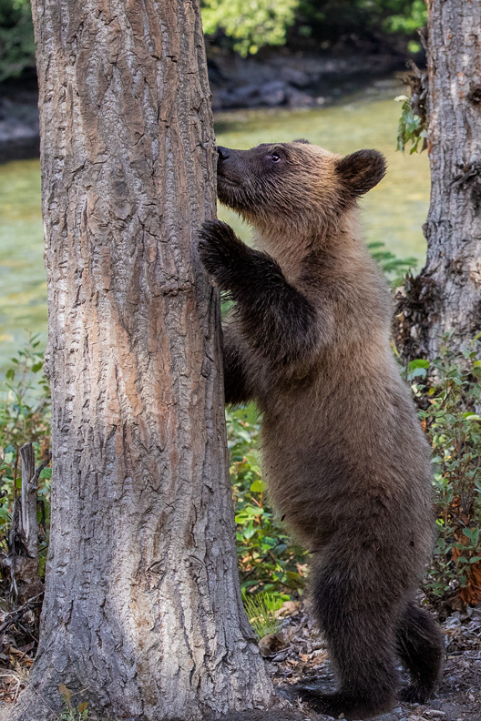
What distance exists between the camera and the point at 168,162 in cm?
615

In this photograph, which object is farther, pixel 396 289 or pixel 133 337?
pixel 396 289

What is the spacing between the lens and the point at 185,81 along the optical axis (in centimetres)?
617

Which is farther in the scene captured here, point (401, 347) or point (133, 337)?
point (401, 347)

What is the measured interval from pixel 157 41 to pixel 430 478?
2.68 metres

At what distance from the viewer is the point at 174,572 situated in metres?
6.33

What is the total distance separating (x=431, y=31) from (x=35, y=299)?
19.5 meters

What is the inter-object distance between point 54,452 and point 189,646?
84 cm

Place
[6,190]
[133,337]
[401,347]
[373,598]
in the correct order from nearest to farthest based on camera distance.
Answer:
[133,337] → [373,598] → [401,347] → [6,190]

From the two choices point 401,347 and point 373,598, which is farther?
point 401,347

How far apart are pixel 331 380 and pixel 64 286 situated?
172 cm

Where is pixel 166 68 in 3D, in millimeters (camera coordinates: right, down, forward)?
(-247, -970, 6063)

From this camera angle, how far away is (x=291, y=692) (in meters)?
7.63

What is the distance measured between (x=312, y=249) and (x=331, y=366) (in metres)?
0.91

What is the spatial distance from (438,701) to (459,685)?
1.07ft

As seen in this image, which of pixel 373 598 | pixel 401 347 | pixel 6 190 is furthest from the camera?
pixel 6 190

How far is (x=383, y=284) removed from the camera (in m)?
8.23

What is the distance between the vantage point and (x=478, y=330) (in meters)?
11.0

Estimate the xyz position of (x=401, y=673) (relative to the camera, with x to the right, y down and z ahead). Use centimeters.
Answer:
(76, 149, 869)

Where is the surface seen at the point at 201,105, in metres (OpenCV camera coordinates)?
(-0.13, -0.89, 6.33)

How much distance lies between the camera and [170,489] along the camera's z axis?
630 centimetres

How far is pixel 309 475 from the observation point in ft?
24.9

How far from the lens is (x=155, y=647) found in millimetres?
6263
